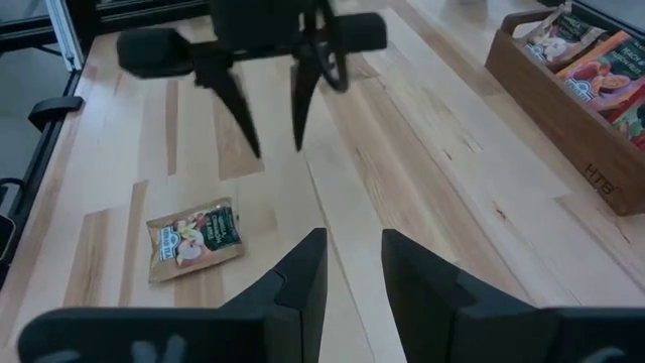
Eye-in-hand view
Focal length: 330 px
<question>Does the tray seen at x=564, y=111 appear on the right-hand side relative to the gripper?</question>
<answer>Yes</answer>
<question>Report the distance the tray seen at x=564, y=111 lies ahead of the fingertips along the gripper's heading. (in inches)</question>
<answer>Approximately 8.8 inches.</answer>
